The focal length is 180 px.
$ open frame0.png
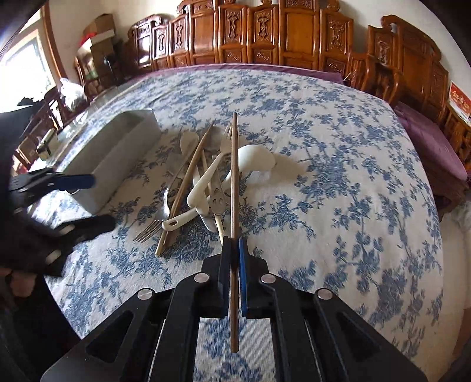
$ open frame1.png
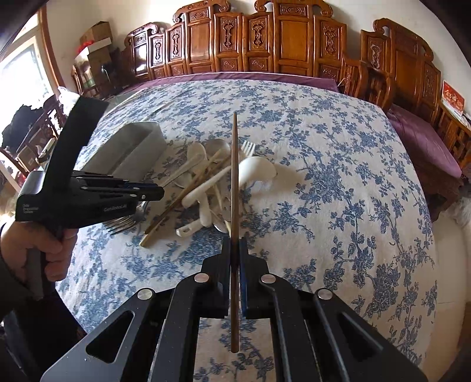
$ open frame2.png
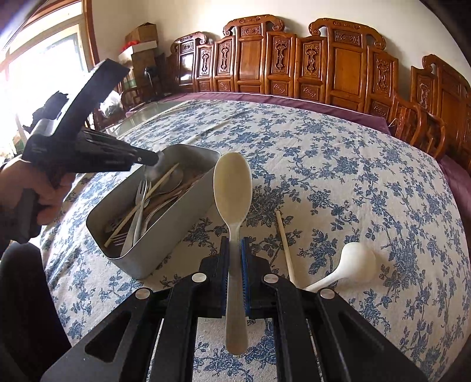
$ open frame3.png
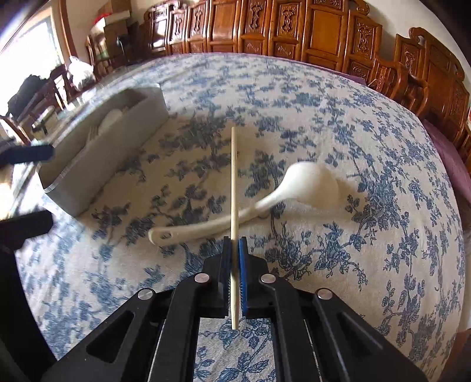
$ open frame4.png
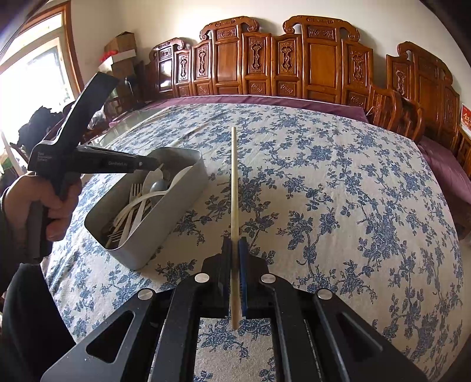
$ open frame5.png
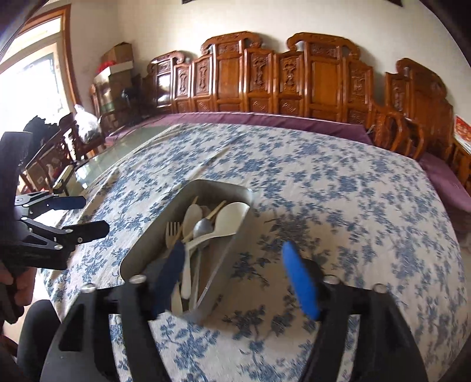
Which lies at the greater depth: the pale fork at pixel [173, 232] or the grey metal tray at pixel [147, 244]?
pale fork

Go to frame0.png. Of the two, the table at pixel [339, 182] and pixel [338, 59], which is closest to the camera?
table at pixel [339, 182]

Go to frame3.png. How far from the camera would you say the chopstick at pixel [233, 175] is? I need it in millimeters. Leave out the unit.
160

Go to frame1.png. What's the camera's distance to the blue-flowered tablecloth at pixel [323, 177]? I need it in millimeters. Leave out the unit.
251

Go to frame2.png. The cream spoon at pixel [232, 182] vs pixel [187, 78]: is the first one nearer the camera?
Yes

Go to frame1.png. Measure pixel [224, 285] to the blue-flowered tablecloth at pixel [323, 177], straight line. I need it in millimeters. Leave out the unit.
238

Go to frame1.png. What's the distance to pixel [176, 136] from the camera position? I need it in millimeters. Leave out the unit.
357

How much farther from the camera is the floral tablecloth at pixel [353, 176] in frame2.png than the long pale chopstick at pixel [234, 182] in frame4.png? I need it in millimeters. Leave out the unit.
113

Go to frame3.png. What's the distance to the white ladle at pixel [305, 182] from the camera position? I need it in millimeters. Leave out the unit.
135

